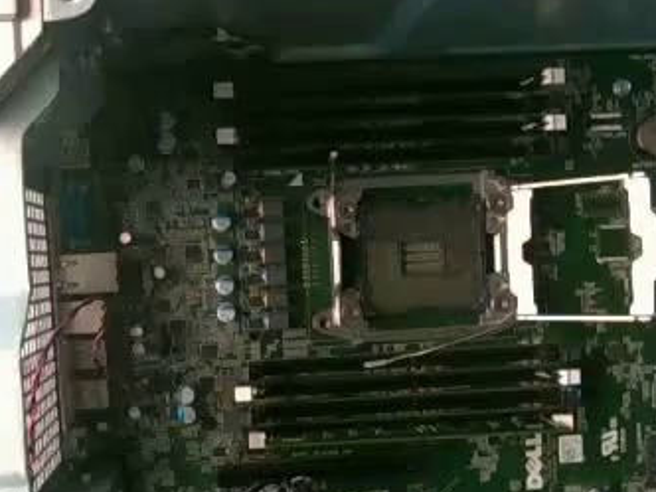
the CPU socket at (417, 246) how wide That'd be about 8.1 cm.
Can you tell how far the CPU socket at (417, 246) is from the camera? It's about 36.0 cm away.
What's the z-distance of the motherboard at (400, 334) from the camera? I'd say 36.1 cm.
